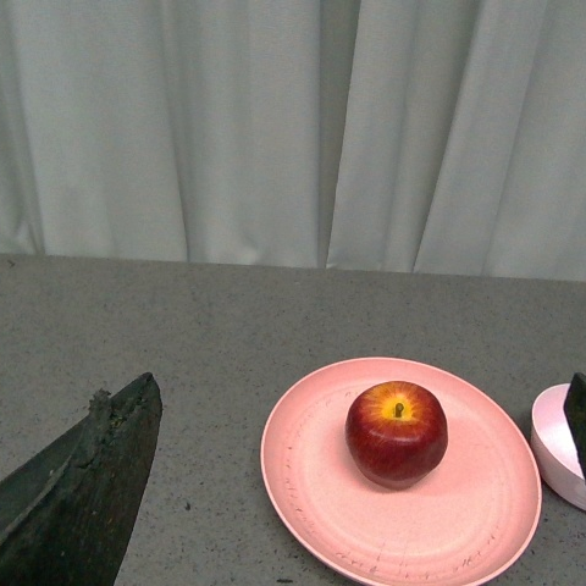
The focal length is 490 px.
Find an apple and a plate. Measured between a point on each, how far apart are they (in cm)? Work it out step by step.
Apple: at (396, 420), depth ≈ 36.9 cm
Plate: at (453, 530), depth ≈ 37.0 cm
Offset in the image plane ≈ 9.6 cm
Depth offset = 37.0 - 36.9 = 0.1 cm
Straight-line distance = √(offset in the image plane² + depth offset²) = √(9.6² + 0.1²) = 9.6 cm
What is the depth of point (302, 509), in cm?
37.3
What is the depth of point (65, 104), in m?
0.587
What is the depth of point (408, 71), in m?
0.569
